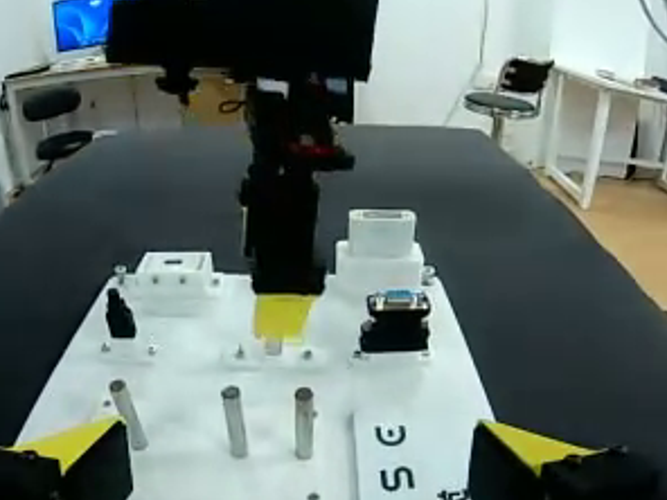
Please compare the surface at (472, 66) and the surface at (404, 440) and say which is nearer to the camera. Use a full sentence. Between the surface at (472, 66) and the surface at (404, 440), the one more in the foreground is the surface at (404, 440).
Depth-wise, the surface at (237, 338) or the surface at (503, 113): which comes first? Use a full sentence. In the comparison between the surface at (237, 338) and the surface at (503, 113), the closer to the camera is the surface at (237, 338).
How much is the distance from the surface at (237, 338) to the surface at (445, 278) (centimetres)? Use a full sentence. Going straight from the surface at (237, 338) to the surface at (445, 278) covers 17.1 cm.
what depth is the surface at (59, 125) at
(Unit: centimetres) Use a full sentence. The surface at (59, 125) is at a depth of 256.7 cm.
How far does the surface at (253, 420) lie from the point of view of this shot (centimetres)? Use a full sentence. The surface at (253, 420) lies at roughly 22.5 cm from the camera.
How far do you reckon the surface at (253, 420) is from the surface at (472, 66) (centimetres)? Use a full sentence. The straight-line distance between the surface at (253, 420) and the surface at (472, 66) is 310.6 cm.
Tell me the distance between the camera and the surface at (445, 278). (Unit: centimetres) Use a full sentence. The range from the camera to the surface at (445, 278) is 36.7 cm.
